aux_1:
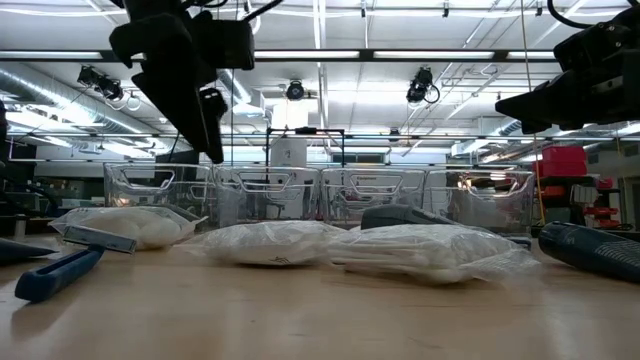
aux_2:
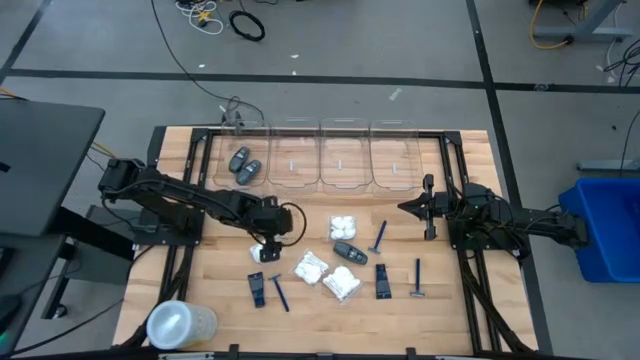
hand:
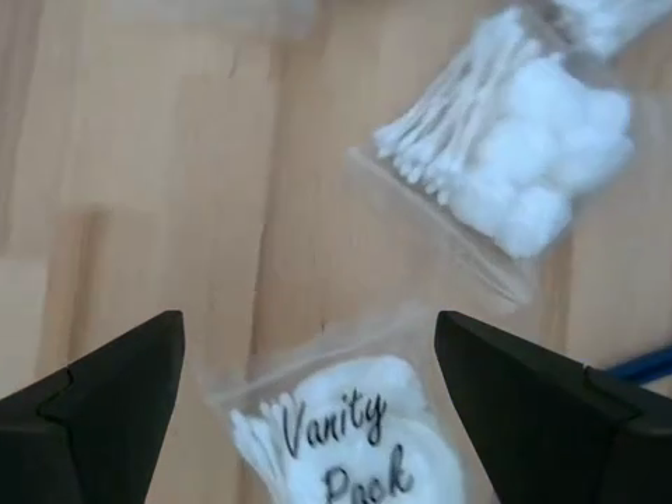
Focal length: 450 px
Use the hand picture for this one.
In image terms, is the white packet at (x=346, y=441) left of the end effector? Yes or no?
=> No
